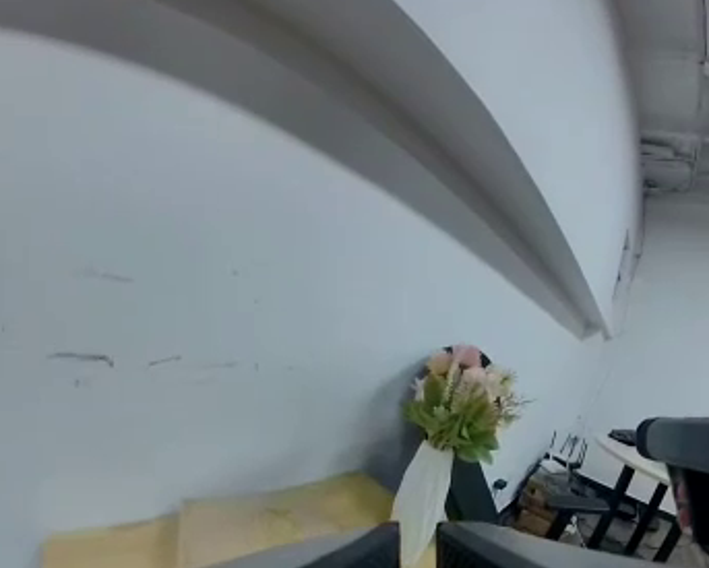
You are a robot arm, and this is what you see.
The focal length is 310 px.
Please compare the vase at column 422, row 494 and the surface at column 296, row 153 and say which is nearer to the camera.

vase at column 422, row 494

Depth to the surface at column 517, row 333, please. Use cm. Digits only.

114.1

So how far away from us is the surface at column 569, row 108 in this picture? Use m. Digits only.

0.800

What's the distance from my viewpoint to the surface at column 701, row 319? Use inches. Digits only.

73.0

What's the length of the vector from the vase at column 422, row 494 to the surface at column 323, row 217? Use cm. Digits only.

46.2

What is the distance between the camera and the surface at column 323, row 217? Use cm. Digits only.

54.6

